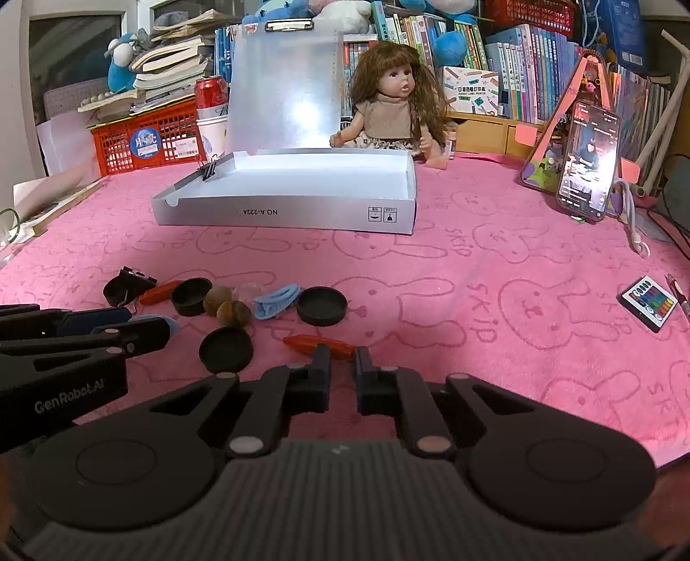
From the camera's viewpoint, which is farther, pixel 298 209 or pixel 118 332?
pixel 298 209

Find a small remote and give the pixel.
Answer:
(649,302)

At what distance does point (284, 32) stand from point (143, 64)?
33.1 centimetres

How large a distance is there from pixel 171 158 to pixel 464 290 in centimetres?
69.7

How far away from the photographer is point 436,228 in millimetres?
313

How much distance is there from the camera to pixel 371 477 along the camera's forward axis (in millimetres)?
48

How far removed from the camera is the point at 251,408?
0.228ft

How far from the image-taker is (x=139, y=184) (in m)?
0.523

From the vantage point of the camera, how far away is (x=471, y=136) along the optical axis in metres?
0.566

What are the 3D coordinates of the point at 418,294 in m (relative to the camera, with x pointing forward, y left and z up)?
(0.226, -0.055, -0.014)

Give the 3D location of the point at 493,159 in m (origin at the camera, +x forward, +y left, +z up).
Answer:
(0.561, -0.304, 0.231)

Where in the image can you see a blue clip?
(274, 300)

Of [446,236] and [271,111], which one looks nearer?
[446,236]

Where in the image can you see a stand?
[548, 157]

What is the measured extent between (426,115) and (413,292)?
406 millimetres

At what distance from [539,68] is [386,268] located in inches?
24.57

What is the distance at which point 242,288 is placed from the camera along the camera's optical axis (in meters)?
0.218

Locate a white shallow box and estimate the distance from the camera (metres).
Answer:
(284, 212), 0.303 metres

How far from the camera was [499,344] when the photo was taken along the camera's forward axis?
0.597 ft

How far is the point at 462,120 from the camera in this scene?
556 millimetres

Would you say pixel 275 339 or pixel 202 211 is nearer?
pixel 275 339
